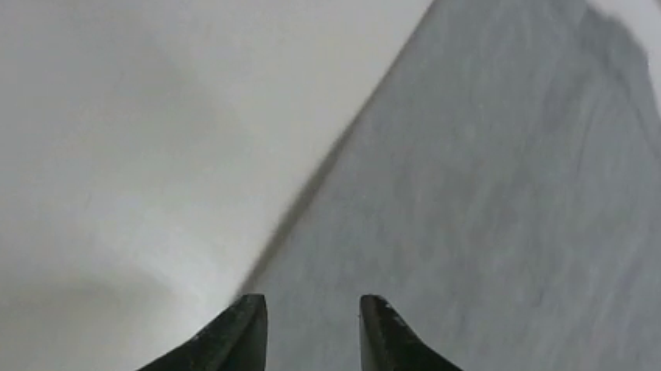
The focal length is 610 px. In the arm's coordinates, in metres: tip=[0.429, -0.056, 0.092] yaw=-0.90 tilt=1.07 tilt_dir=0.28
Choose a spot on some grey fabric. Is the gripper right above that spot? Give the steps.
Grey fabric: at (507, 193)
Going straight down, the gripper lands at: (188, 301)
Gap right in the image ≈ 0.165 m
Gap up in the image ≈ 0.052 m
Image right, in the arm's axes = (cos(yaw), sin(yaw)) = (cos(-0.90), sin(-0.90)) = (0.622, -0.783)
Image up, in the arm's axes = (-sin(yaw), cos(yaw)) = (0.783, 0.622)
Move = gap right · image right + gap up · image up = 0.165 · (0.622, -0.783) + 0.052 · (0.783, 0.622) = (0.143, -0.097) m
Target = tip + move = (0.429, -0.056) + (0.143, -0.097) = (0.572, -0.153) m
Length of the move = √(0.143² + (-0.097)²) = 0.173 m
Lined up (within 0.02 m)? 0.173 ≥ 0.02, so no
